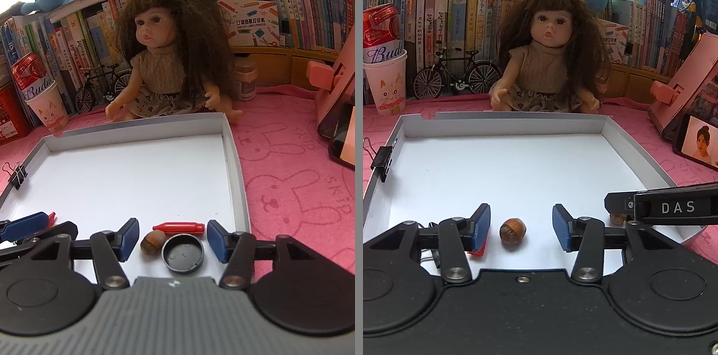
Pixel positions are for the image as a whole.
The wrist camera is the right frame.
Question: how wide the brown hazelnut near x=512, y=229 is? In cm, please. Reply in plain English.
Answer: Maybe 2 centimetres.

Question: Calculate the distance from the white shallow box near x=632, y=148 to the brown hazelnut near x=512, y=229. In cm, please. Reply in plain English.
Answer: The distance is about 20 centimetres.

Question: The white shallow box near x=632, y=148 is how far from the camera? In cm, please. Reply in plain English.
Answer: 28 centimetres, roughly.

